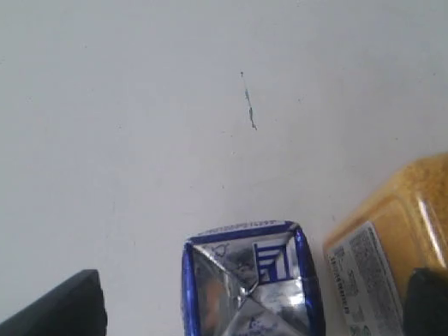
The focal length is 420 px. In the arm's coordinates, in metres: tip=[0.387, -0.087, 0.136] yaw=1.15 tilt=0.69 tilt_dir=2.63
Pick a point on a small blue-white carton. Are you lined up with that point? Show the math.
Small blue-white carton: at (252, 296)
Going straight down, the gripper lands at: (249, 304)
Gap right in the picture ≈ 0.001 m
Gap up in the picture ≈ 0.003 m
Picture right, in the arm's axes = (cos(yaw), sin(yaw)) = (cos(1.15), sin(1.15)) = (0.408, 0.913)
Picture up, in the arm's axes = (-sin(yaw), cos(yaw)) = (-0.913, 0.408)
Move = gap right × picture right + gap up × picture up = 0.001 × (0.408, 0.913) + 0.003 × (-0.913, 0.408) = (-0.002, 0.002) m
Target = tip + move = (0.387, -0.087) + (-0.002, 0.002) = (0.385, -0.085) m
Distance to move = √((-0.002)² + 0.002²) = 0.003 m
Lined up (within 0.02 m)? 0.003 < 0.02, so yes
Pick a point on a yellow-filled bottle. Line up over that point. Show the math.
Yellow-filled bottle: at (406, 258)
Going straight down, the gripper lands at: (249, 304)
Gap right in the picture ≈ 0.045 m
Gap up in the picture ≈ 0.011 m
Picture right, in the arm's axes = (cos(yaw), sin(yaw)) = (cos(1.15), sin(1.15)) = (0.408, 0.913)
Picture up, in the arm's axes = (-sin(yaw), cos(yaw)) = (-0.913, 0.408)
Move = gap right × picture right + gap up × picture up = 0.045 × (0.408, 0.913) + 0.011 × (-0.913, 0.408) = (0.008, 0.046) m
Target = tip + move = (0.387, -0.087) + (0.008, 0.046) = (0.395, -0.041) m
Distance to move = √(0.008² + 0.046²) = 0.047 m
Lined up before moving (within 0.02 m)? 0.047 ≥ 0.02, so no
